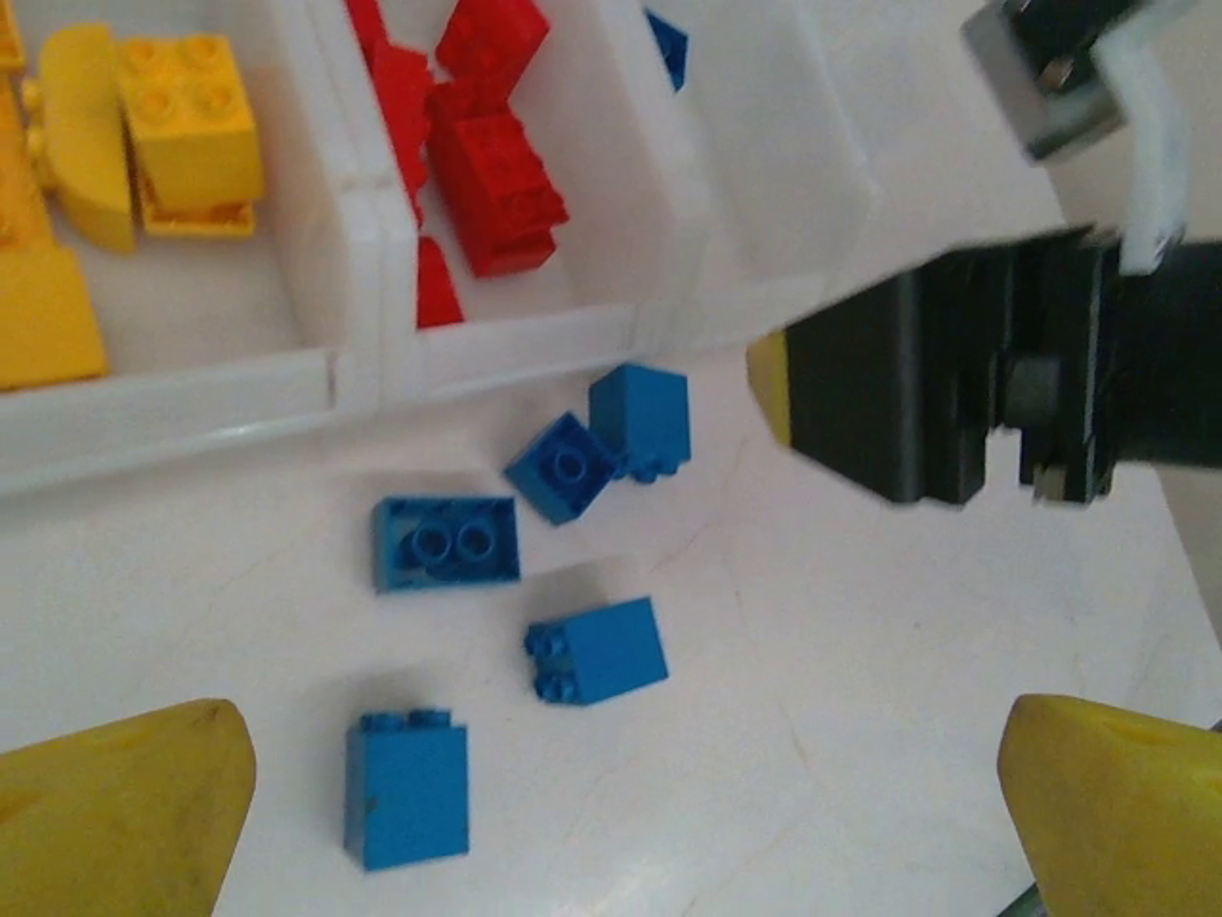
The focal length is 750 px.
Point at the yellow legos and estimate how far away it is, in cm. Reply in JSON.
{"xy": [188, 125], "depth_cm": 21.0}
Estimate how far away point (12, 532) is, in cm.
21.8
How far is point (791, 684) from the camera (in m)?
0.350
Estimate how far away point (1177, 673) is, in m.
0.528
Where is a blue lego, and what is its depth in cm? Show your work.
Pixel: (596, 652)
Opposite edges: (533, 671), (659, 639)
Span in the image = √((659 − 533)² + (671 − 639)²) = 130 px
Actual span ≈ 5.0 cm
Depth = focal length × actual span ÷ span in the image = 750 × 5.0 ÷ 130 = 28.8 cm
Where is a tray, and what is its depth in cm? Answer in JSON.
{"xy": [193, 405], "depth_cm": 21.5}
